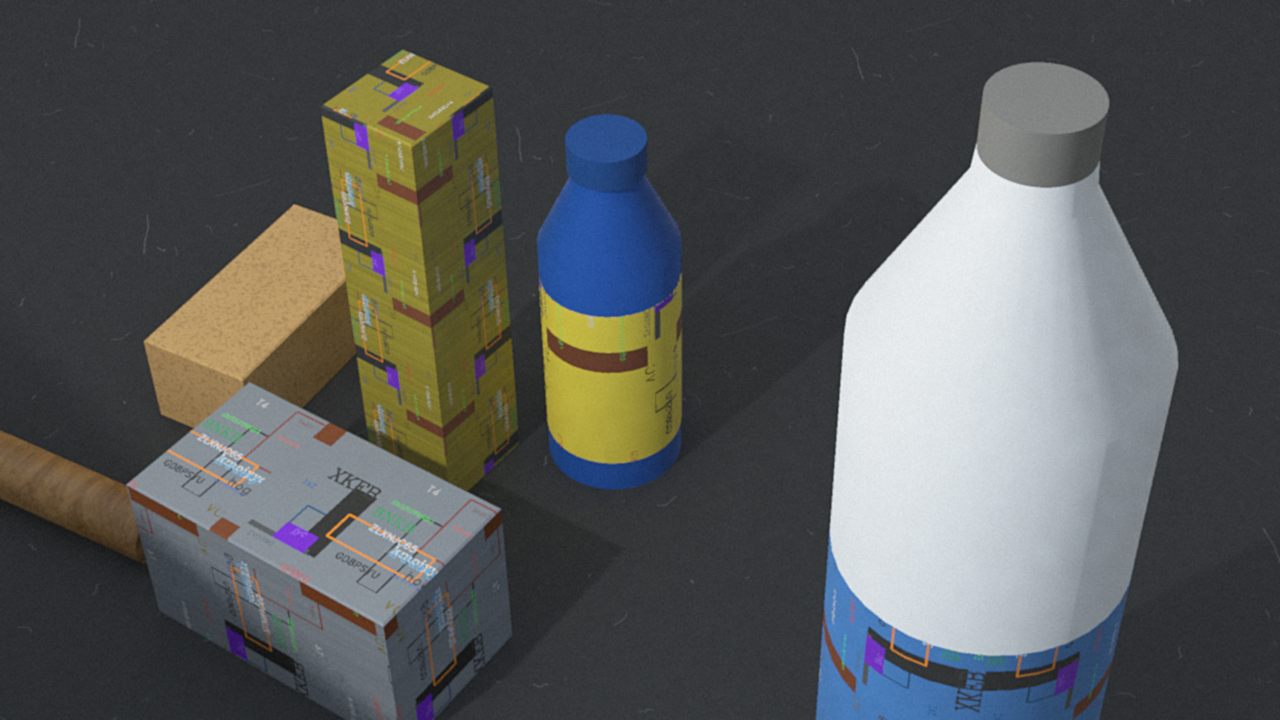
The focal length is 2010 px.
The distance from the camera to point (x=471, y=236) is 74.8 cm.
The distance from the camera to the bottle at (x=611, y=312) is 75.8 cm.
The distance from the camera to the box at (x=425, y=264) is 73.0 cm.
